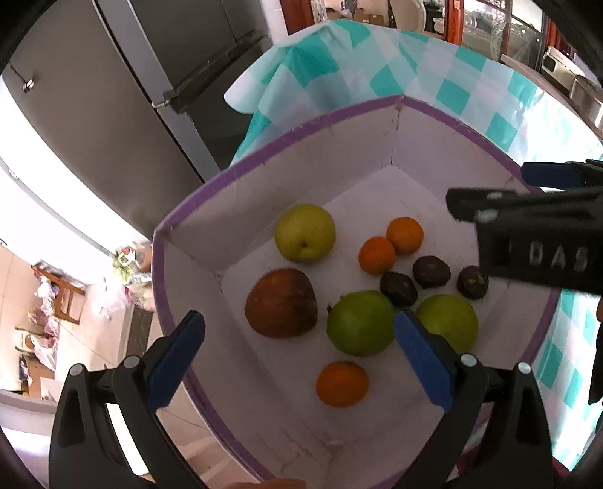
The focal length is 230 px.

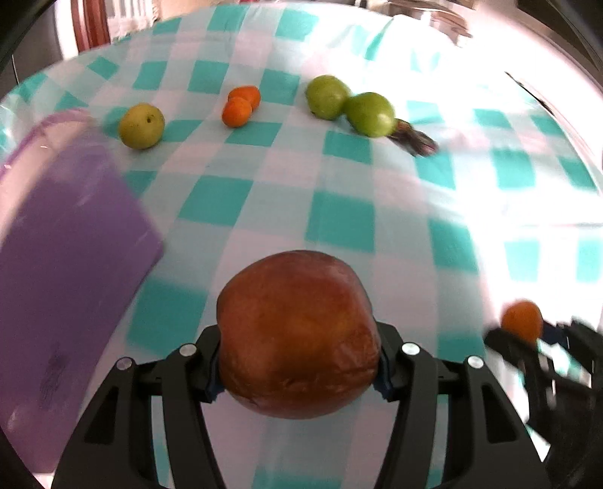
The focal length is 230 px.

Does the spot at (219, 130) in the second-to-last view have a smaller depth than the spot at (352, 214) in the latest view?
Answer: No
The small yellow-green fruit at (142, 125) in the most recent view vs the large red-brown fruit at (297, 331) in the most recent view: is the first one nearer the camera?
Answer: No
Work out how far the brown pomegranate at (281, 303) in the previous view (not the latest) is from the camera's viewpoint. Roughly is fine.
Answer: Around 0.18 m
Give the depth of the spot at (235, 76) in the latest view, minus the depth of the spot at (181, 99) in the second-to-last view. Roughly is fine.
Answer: -0.07 m
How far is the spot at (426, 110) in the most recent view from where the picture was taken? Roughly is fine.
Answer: Around 0.26 m
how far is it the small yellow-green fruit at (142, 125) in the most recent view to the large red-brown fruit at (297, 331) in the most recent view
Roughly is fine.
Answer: Around 0.30 m
